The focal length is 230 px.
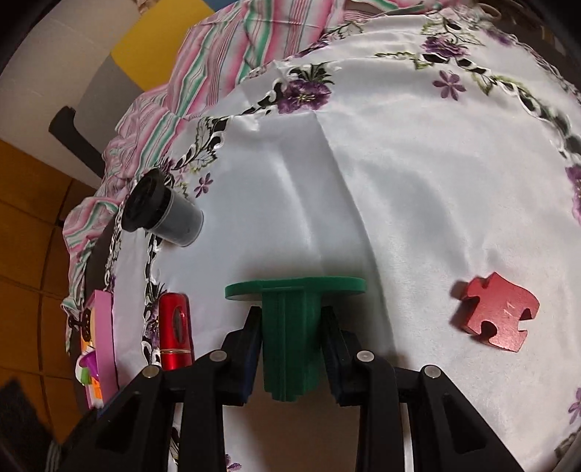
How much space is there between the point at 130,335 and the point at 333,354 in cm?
26.1

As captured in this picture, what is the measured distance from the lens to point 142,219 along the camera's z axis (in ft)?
0.489

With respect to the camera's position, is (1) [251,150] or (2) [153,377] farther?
(1) [251,150]

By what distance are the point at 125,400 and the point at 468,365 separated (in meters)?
0.150

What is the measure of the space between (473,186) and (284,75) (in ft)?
0.698

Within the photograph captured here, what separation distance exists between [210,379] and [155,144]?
573 millimetres

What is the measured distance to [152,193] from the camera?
147 millimetres

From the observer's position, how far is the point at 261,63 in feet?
1.164

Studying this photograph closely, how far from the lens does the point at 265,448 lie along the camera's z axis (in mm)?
99

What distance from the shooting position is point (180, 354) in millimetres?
139

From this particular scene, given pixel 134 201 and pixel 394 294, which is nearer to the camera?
pixel 394 294

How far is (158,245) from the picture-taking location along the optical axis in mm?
224

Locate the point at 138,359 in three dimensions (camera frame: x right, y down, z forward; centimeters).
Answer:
(-17.4, 13.7, 18.7)

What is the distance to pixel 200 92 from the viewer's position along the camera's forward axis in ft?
1.424

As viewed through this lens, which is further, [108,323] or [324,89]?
[108,323]

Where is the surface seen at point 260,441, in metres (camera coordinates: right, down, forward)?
(-0.020, 0.134, 0.102)

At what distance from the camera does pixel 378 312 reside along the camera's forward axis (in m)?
0.109

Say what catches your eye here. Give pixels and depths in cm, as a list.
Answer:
- white floral tablecloth (402, 180): 12.7 cm
